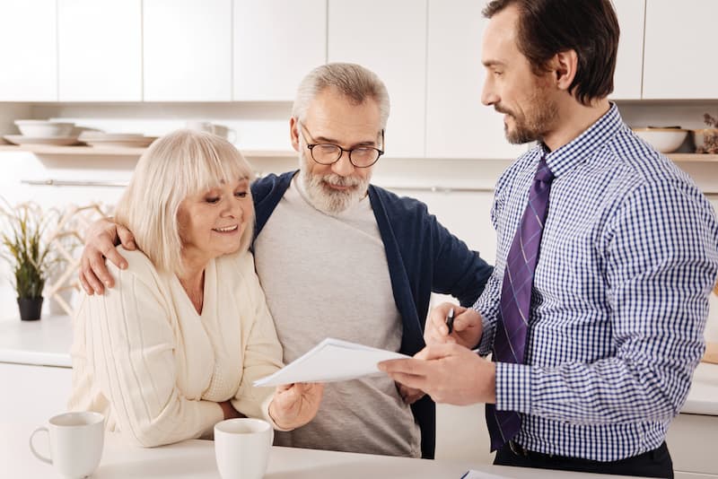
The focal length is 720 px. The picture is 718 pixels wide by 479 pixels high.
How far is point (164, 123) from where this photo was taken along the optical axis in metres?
2.99

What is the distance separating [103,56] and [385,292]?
170 cm

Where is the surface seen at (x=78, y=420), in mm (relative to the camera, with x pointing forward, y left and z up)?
(1171, 454, -293)

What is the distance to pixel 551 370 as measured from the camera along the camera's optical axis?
1.14 metres

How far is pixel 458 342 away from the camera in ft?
4.72

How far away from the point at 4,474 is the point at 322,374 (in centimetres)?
58

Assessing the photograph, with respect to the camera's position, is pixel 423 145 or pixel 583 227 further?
pixel 423 145

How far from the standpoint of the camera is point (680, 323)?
3.55ft

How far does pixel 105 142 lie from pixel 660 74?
2028 millimetres

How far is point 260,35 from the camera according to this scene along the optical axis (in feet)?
8.47

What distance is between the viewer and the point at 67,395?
2.39 m

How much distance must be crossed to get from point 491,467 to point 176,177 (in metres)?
0.80

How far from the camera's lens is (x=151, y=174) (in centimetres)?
143

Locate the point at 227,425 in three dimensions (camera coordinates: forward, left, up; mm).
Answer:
(1158, 211, -298)

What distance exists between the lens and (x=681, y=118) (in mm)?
2547

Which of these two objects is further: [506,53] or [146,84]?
[146,84]

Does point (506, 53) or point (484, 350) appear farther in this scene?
point (484, 350)

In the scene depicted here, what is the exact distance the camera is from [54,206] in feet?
10.3

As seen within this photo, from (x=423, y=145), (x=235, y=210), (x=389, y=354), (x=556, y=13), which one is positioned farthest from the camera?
(x=423, y=145)

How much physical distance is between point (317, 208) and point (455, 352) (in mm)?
621

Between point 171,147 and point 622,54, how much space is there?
1.53 metres

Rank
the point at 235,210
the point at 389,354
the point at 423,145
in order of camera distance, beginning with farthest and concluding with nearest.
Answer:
1. the point at 423,145
2. the point at 235,210
3. the point at 389,354

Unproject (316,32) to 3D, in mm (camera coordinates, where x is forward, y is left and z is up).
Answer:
(2527, 149, 723)
